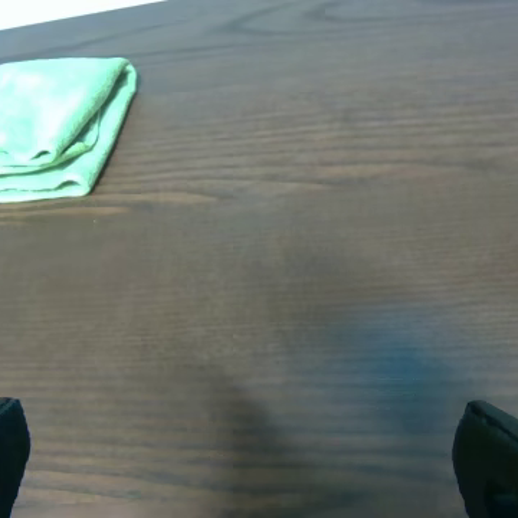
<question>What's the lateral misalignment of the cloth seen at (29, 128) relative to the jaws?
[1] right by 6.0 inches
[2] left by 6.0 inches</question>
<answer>[2] left by 6.0 inches</answer>
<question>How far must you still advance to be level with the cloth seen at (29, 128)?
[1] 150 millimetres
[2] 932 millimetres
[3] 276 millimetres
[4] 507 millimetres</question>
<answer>[3] 276 millimetres</answer>
